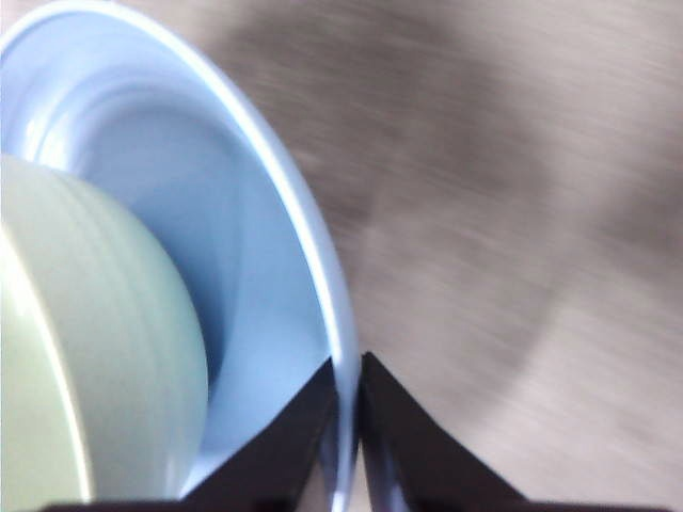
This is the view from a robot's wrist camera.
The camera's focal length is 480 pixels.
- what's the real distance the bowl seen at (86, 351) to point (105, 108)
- Roughly 8.9 cm
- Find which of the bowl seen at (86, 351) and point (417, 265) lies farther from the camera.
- Point (417, 265)
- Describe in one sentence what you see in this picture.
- Dark gripper fingertips are at the rim of a blue bowl, with a pale cream-green bowl inside or in front of it, above a blurry grey-brown surface.
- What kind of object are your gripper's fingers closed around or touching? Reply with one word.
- Bowl
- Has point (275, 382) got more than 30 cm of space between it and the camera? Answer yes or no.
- No
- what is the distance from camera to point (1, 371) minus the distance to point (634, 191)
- Roughly 3.1 cm
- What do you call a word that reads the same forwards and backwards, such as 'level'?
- It is called a palindrome.
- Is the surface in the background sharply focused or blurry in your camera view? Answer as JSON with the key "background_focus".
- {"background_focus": "blurry"}
